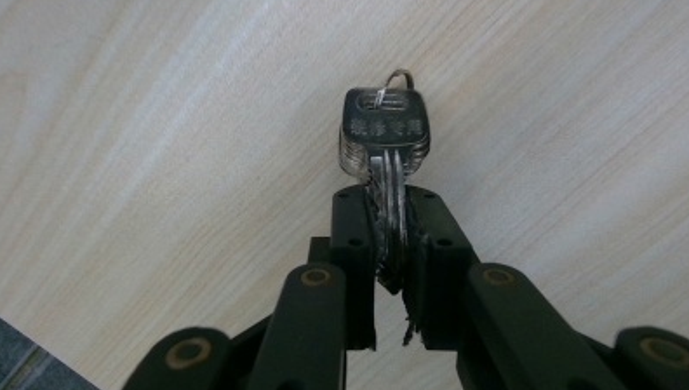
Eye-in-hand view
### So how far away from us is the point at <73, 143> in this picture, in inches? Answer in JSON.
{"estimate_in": 5}

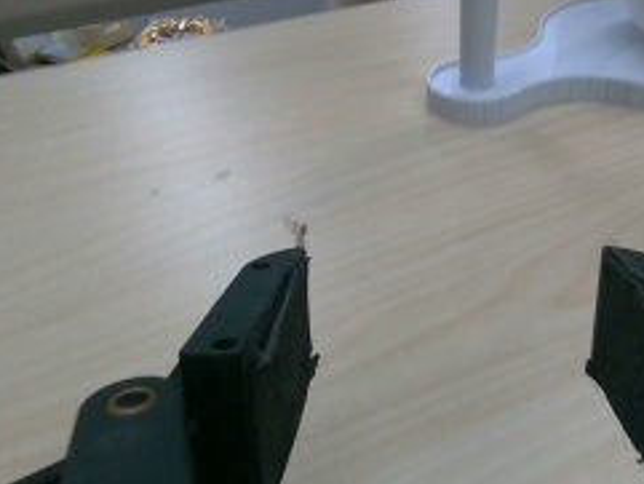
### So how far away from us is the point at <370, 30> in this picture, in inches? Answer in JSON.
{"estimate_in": 18}

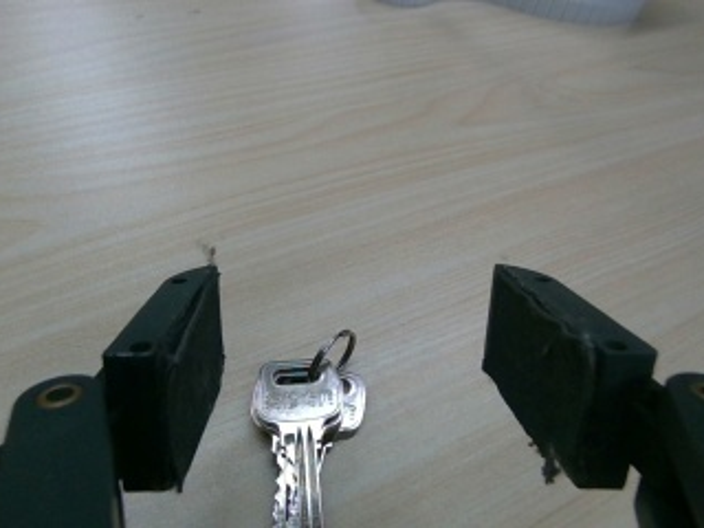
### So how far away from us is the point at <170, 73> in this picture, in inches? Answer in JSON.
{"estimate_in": 9}

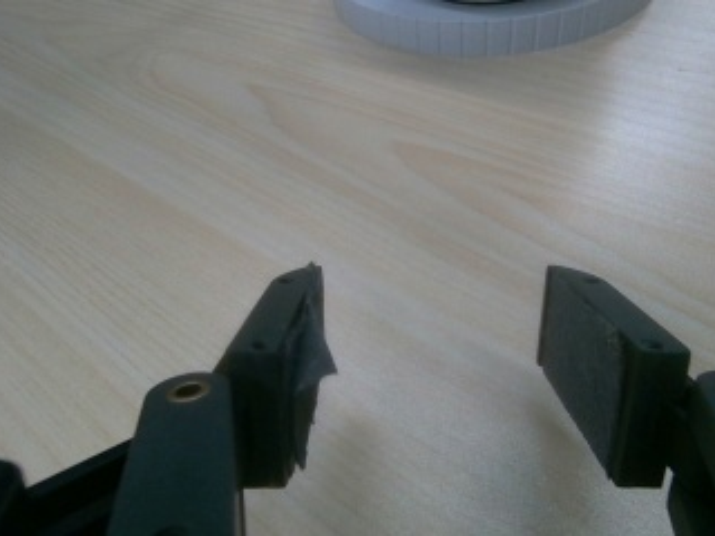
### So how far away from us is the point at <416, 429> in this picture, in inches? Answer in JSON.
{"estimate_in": 5}

